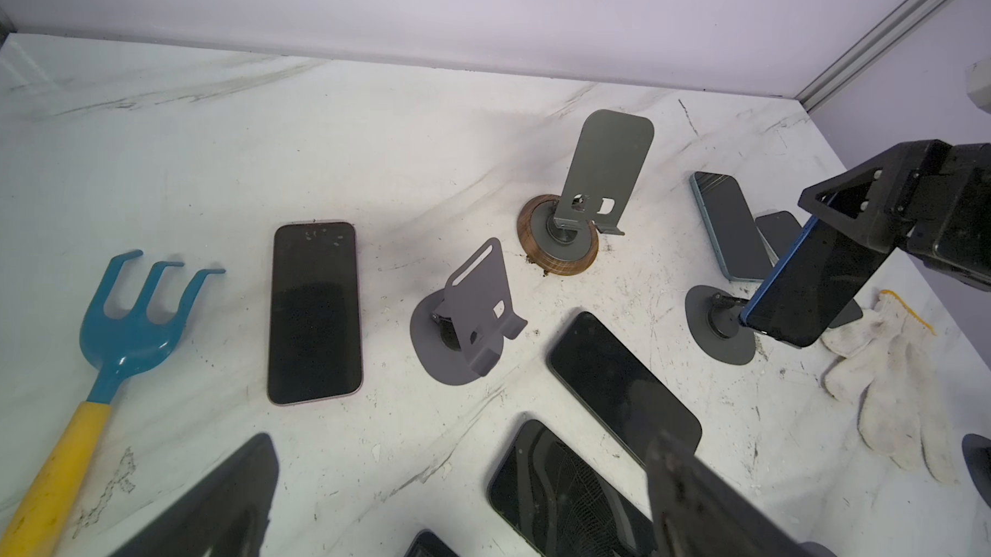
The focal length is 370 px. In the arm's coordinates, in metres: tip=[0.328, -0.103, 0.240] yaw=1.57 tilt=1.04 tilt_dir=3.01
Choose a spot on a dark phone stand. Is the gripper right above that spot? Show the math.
Dark phone stand: at (717, 323)
Going straight down, the gripper lands at: (403, 478)
Gap right in the image ~ 0.322 m
Gap up in the image ~ 0.134 m
Image right, in the arm's axes = (cos(yaw), sin(yaw)) = (cos(1.57), sin(1.57)) = (0.001, 1.000)
Image up, in the arm's axes = (-sin(yaw), cos(yaw)) = (-1.000, 0.001)
Move = gap right * image right + gap up * image up = 0.322 * (0.001, 1.000) + 0.134 * (-1.000, 0.001) = (-0.134, 0.322) m
Goal = tip + move = (0.328, -0.103) + (-0.134, 0.322) = (0.194, 0.219) m
Length of the move = sqrt((-0.134)**2 + 0.322**2) = 0.349 m
Lined up (within 0.02 m)? 0.349 >= 0.02, so no
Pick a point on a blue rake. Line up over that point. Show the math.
Blue rake: at (127, 321)
Going straight down, the gripper lands at: (403, 478)
Gap right in the image ~ -0.210 m
Gap up in the image ~ 0.092 m
Image right, in the arm's axes = (cos(yaw), sin(yaw)) = (cos(1.57), sin(1.57)) = (0.001, 1.000)
Image up, in the arm's axes = (-sin(yaw), cos(yaw)) = (-1.000, 0.001)
Move = gap right * image right + gap up * image up = -0.210 * (0.001, 1.000) + 0.092 * (-1.000, 0.001) = (-0.092, -0.210) m
Goal = tip + move = (0.328, -0.103) + (-0.092, -0.210) = (0.236, -0.313) m
Length of the move = sqrt((-0.092)**2 + (-0.210)**2) = 0.229 m
Lined up before the move (within 0.02 m)? 0.229 >= 0.02, so no
